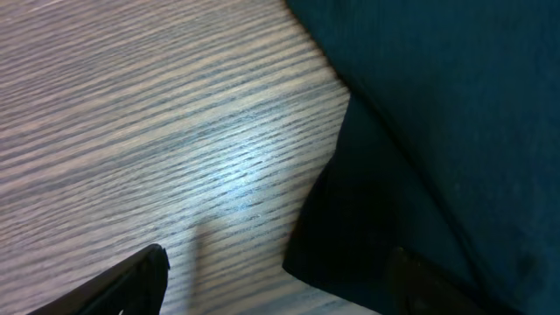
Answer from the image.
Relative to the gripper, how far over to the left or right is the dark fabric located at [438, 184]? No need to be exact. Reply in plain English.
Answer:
Compared with the fingertips, the dark fabric located at [438, 184] sits off to the side by 7 cm right.
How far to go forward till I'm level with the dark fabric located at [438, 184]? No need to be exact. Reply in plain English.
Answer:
Projected onto the approach axis, the distance from the fingertips to the dark fabric located at [438, 184] comes to 3 cm.
